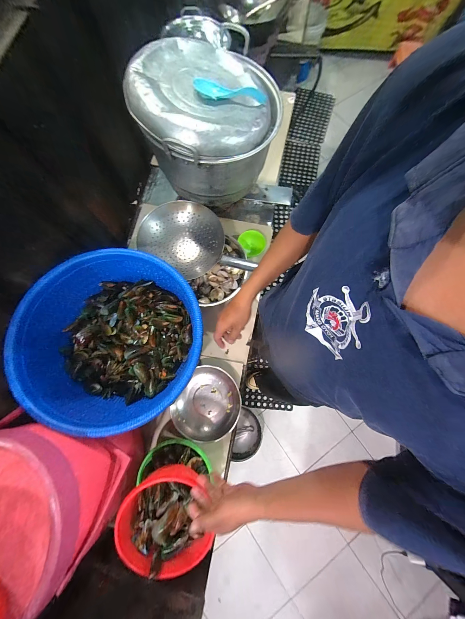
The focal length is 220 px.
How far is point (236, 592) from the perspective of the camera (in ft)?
3.93

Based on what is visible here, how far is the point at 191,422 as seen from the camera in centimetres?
76.6

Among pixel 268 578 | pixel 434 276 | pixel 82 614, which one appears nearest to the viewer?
pixel 434 276

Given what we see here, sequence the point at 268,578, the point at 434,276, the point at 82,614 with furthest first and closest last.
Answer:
the point at 268,578 > the point at 82,614 > the point at 434,276

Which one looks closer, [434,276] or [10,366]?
[434,276]

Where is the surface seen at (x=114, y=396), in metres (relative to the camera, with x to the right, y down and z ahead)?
(-0.379, 0.279, 0.694)

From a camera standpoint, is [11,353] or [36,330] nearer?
[11,353]

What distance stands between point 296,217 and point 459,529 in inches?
15.85

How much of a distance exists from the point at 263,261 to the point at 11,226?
28.63 inches

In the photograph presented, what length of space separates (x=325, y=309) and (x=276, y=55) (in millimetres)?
1628

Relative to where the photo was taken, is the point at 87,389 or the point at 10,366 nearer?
the point at 10,366

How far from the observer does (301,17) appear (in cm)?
140.9

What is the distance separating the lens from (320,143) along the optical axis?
1.95m

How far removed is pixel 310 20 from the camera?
1717mm

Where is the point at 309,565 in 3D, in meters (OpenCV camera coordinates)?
(0.458, 1.533, 1.294)

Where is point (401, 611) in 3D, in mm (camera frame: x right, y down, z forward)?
(954, 1704, 1216)

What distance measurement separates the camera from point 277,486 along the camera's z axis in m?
0.39

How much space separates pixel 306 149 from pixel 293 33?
2.272 feet

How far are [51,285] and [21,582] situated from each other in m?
0.61

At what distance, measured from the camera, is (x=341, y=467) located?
0.37 meters

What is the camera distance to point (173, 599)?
1.807ft

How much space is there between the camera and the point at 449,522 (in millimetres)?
206

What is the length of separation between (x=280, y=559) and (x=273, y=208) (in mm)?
1998
